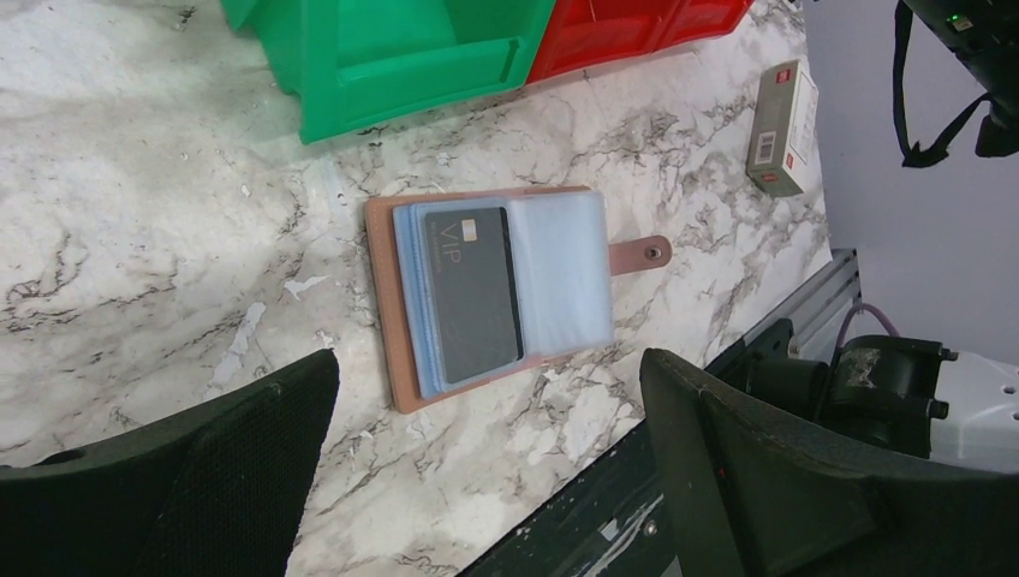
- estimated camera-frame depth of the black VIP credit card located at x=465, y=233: 10.5 in.
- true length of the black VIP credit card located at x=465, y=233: 3.3 in.
